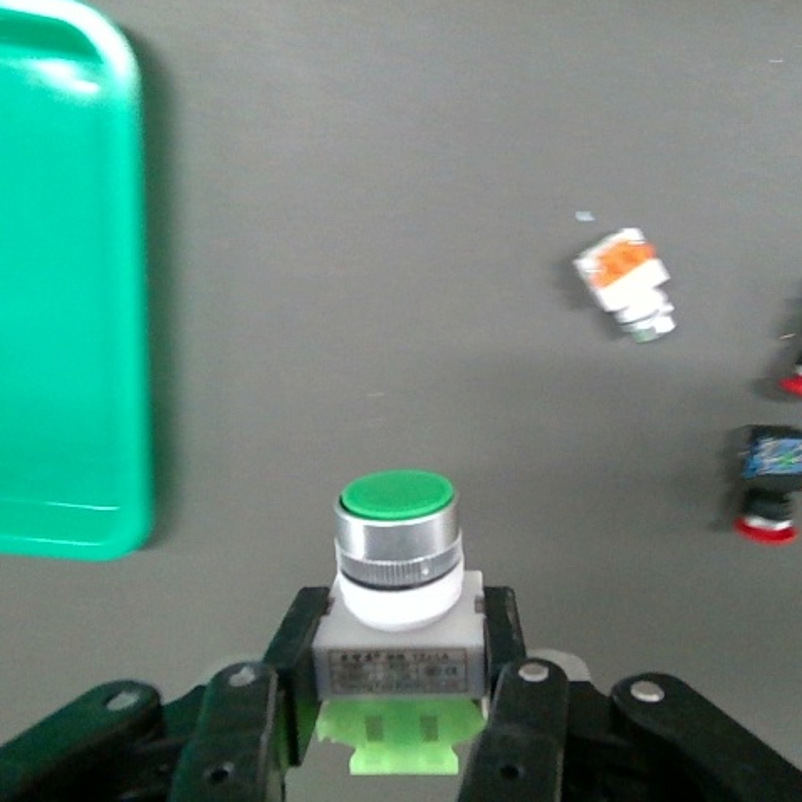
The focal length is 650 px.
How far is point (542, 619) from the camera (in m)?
0.484
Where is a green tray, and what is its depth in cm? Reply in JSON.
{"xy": [27, 364], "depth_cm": 41.2}
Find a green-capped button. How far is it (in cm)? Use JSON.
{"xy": [396, 495], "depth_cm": 14.9}
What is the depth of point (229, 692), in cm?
11.3
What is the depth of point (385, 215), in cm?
39.0
